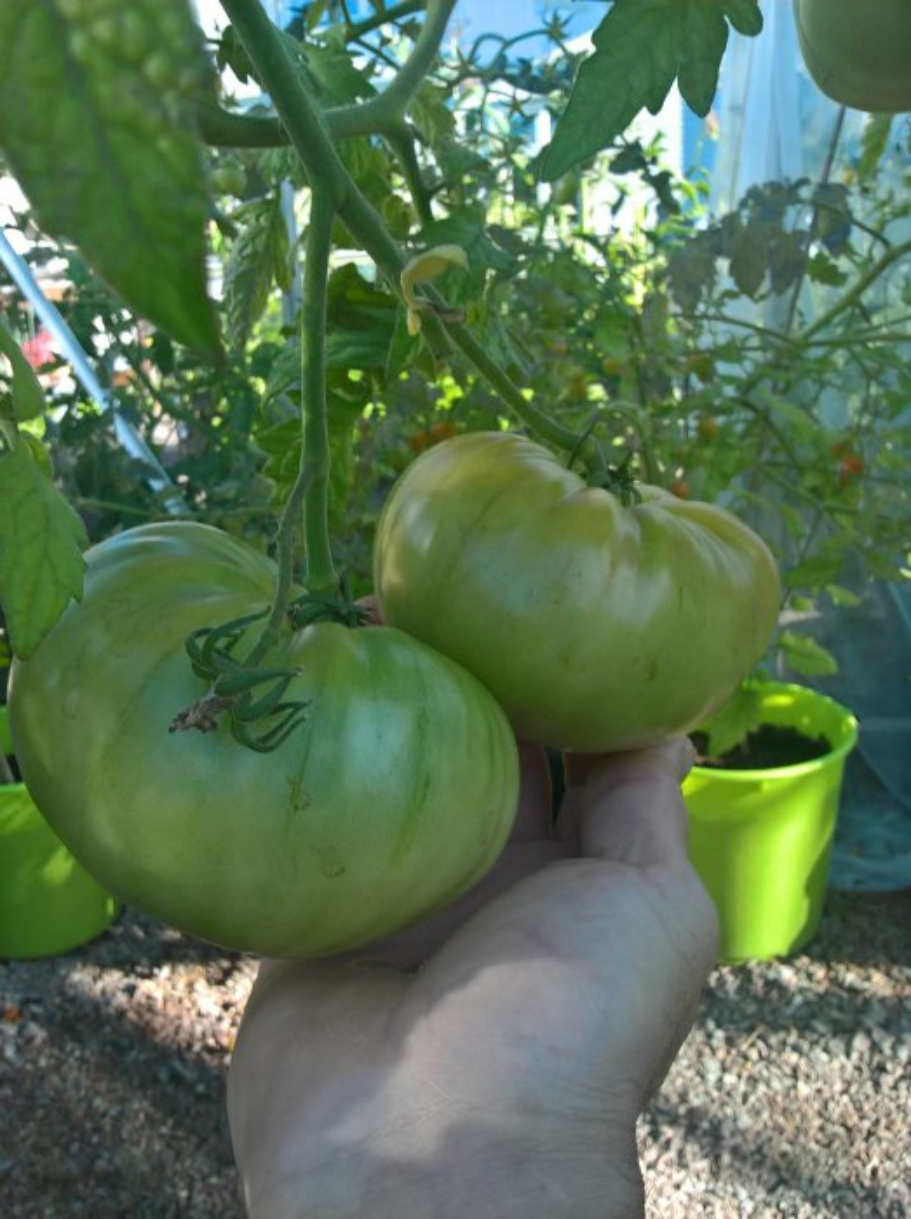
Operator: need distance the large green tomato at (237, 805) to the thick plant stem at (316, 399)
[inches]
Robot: 3.6 inches
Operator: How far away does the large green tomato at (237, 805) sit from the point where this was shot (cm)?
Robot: 43.0 centimetres
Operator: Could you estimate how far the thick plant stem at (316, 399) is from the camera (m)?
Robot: 0.441 metres
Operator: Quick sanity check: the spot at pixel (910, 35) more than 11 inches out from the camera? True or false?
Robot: true
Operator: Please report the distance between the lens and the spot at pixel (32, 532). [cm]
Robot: 38.2 centimetres
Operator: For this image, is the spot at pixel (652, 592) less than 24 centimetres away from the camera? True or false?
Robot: false
